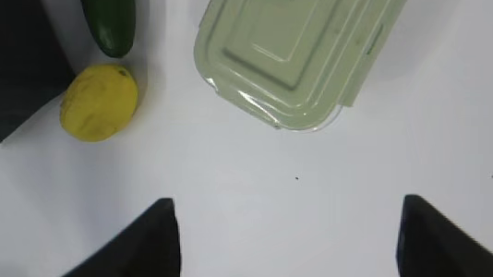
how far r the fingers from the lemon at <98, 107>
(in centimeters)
about 25.5 centimetres
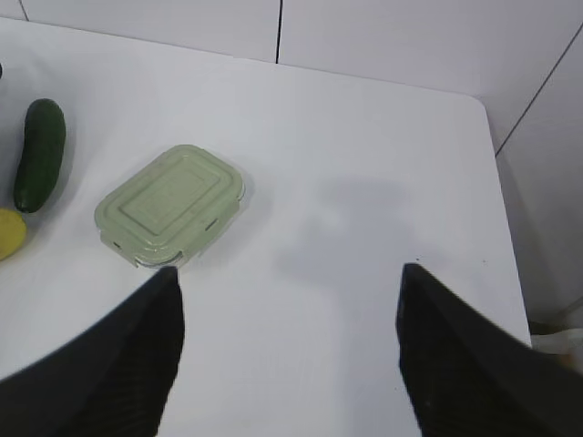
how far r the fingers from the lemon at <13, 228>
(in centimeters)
about 42.9 centimetres
